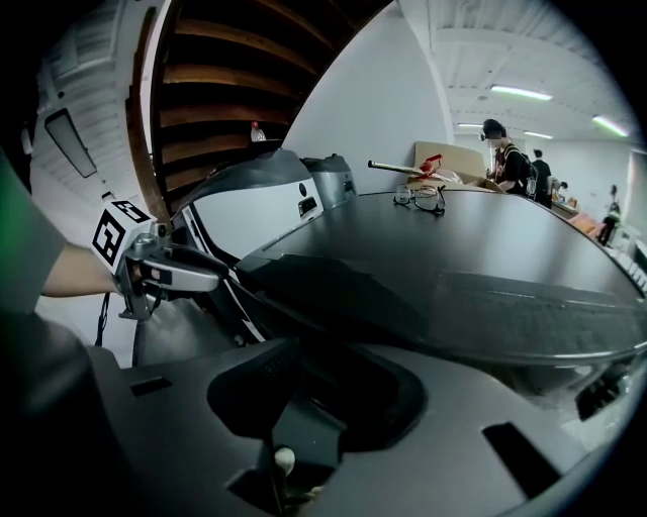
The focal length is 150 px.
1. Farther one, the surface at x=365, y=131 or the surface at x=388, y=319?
the surface at x=365, y=131
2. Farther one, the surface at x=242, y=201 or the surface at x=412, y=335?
the surface at x=242, y=201
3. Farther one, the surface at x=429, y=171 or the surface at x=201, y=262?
the surface at x=429, y=171
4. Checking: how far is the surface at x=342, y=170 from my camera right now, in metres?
approx. 1.013 m
